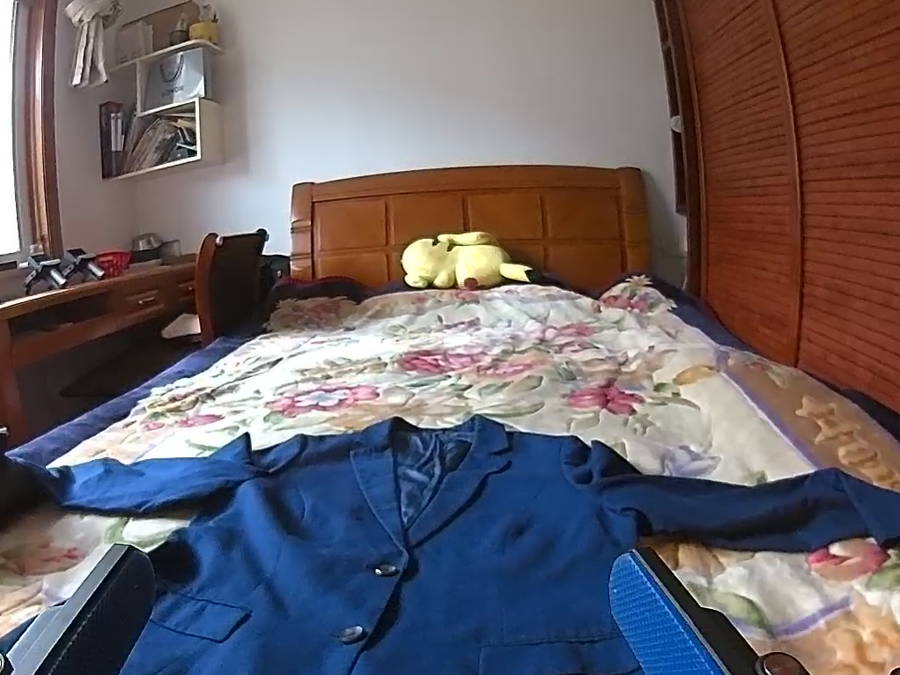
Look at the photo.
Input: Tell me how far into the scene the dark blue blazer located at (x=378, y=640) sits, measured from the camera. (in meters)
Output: 0.350 meters.
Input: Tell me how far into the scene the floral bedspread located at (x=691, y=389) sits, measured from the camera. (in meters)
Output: 0.753 meters.
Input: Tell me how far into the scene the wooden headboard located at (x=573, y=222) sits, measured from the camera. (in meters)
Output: 1.770 meters.
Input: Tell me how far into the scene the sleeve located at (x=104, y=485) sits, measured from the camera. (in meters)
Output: 0.638 meters.
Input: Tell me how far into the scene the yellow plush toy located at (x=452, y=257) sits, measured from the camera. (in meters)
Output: 1.759 meters.
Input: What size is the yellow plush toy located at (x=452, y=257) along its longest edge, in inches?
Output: 13.7 inches.
